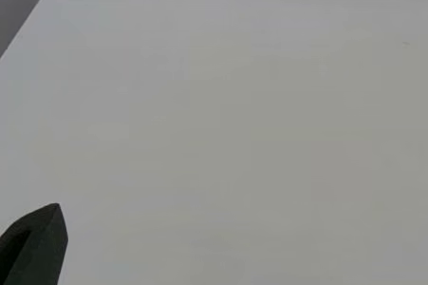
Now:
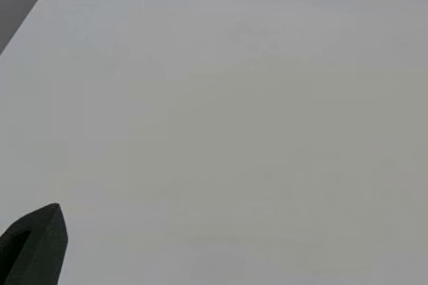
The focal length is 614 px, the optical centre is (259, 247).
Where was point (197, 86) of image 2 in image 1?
[198, 86]
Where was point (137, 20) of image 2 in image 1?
[137, 20]
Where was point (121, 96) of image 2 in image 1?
[122, 96]
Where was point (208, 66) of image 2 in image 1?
[209, 65]
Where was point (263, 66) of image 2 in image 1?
[264, 65]
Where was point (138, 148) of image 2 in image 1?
[138, 148]
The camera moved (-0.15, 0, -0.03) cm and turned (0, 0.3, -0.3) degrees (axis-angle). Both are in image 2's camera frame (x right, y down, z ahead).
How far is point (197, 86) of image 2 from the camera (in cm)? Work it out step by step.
In image 1: (198, 86)
Lens distortion: small
With the camera's turn undone = (198, 86) rotated by (0, -0.3, 0.3) degrees = (196, 86)
Parallax in x = 196 − 197 = -1 px, too small to triangulate
Depth ≈ 51.3 cm
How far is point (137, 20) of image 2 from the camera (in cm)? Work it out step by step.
In image 1: (137, 20)
Lens distortion: small
With the camera's turn undone = (137, 20) rotated by (0, -0.3, 0.3) degrees = (135, 19)
Parallax in x = 135 − 137 = -2 px, too small to triangulate
Depth ≈ 59.1 cm
